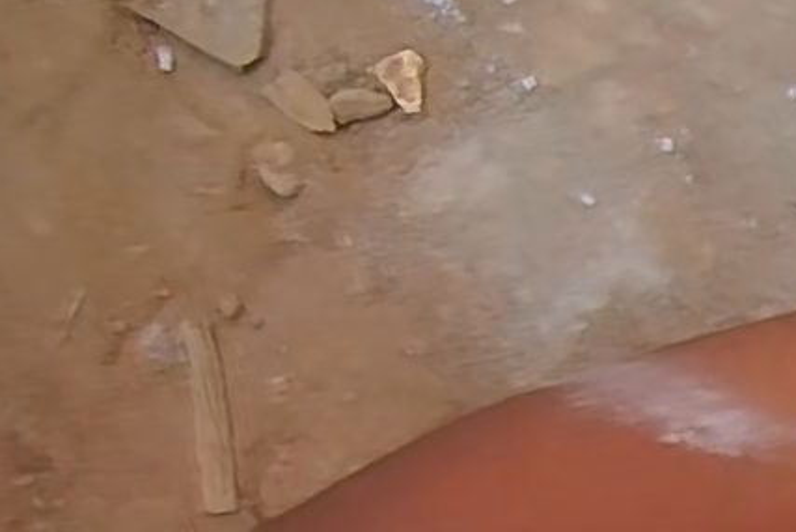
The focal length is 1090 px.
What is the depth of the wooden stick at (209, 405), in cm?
37.7
